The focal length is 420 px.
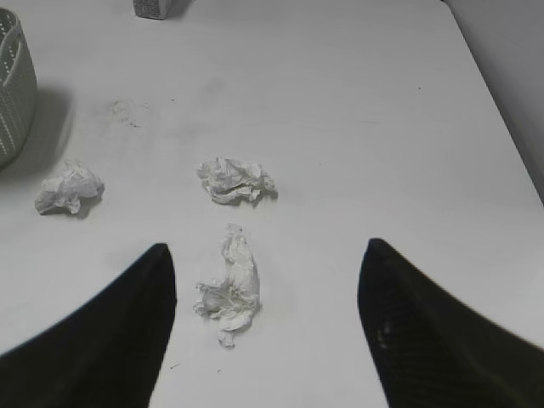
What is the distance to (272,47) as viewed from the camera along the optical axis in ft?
1.679

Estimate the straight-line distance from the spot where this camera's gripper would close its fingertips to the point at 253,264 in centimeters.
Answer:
20.5

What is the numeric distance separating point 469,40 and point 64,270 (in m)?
0.546

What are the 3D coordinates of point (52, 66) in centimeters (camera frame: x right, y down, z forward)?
(-24.5, -13.5, 46.6)

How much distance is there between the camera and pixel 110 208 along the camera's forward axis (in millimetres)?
359

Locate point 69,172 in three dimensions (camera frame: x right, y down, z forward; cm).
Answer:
(-16.9, -1.3, 34.8)

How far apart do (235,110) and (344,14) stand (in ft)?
0.771

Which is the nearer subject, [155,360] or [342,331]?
[155,360]

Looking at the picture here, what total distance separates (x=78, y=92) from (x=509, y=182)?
441mm

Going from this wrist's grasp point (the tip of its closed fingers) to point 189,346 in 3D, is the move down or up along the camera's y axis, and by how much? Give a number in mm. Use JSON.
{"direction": "down", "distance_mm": 86}

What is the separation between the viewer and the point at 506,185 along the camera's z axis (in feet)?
1.292

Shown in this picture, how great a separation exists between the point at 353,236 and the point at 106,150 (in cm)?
24.2

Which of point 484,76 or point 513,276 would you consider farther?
point 484,76

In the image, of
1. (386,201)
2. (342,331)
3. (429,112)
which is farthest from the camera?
(429,112)

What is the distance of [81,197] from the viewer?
36.3cm

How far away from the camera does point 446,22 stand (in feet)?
1.837

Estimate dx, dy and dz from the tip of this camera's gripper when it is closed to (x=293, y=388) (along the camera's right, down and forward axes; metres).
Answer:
(0.014, 0.109, 0.160)

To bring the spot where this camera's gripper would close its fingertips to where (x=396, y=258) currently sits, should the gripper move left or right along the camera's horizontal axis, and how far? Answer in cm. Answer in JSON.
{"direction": "right", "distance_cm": 3.2}

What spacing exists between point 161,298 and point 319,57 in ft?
1.468

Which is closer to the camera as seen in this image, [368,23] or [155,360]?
[155,360]

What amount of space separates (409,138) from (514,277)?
0.530ft

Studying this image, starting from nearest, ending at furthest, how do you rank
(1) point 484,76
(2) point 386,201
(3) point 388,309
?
(3) point 388,309, (2) point 386,201, (1) point 484,76

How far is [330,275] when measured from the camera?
33.2 cm

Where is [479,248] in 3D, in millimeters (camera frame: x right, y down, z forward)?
(173, 50, 352)

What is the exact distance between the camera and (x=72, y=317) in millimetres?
81

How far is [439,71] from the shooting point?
0.494 meters

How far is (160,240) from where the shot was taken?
343mm
